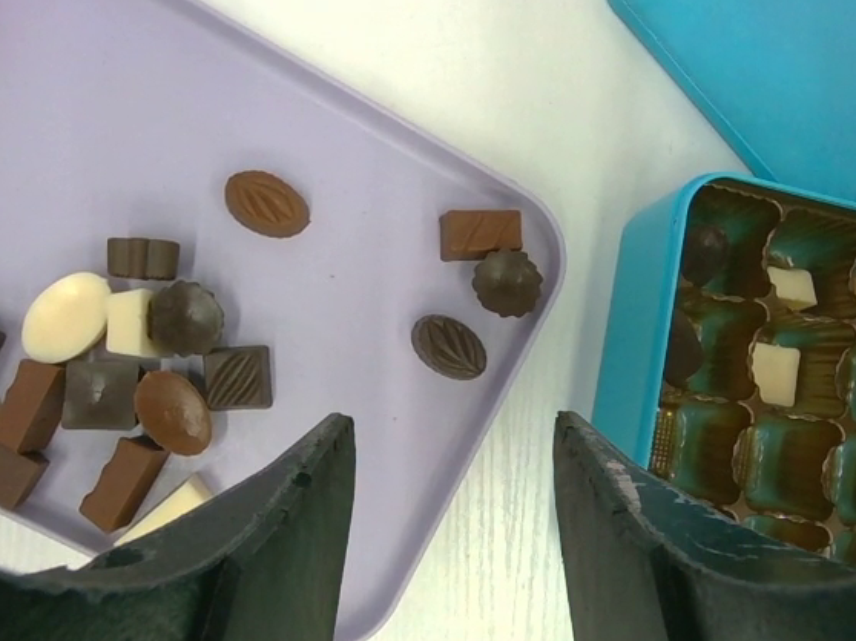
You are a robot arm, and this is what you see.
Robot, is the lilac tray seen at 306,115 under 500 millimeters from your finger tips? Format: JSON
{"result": true}
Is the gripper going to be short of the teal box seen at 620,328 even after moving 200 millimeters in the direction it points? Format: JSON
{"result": false}
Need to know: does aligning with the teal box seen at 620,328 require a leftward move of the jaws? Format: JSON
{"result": false}
